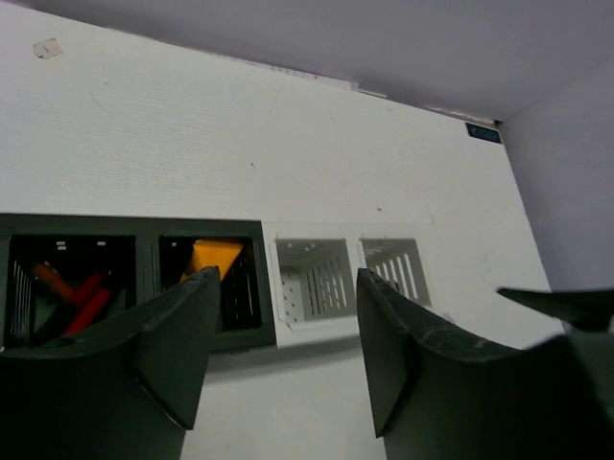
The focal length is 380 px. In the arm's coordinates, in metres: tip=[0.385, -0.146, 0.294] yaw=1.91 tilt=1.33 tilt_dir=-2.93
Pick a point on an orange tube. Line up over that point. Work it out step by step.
Orange tube: pixel (214, 256)
Spot straight below the gripper: (163, 348)
Gap right in the image: about 0.012 m
Gap up in the image: about 0.063 m
Image right, in the arm's axes = (cos(yaw), sin(yaw)) = (cos(1.91), sin(1.91)) = (-0.333, 0.943)
Image up, in the arm's axes = (-sin(yaw), cos(yaw)) = (-0.943, -0.333)
Move = gap right * image right + gap up * image up = 0.012 * (-0.333, 0.943) + 0.063 * (-0.943, -0.333) = (-0.063, -0.010) m
Goal = tip + move = (0.385, -0.146) + (-0.063, -0.010) = (0.322, -0.156) m
Distance to move = sqrt((-0.063)^2 + (-0.010)^2) = 0.064 m
Already lined up (within 0.02 m)? 0.064 >= 0.02, so no
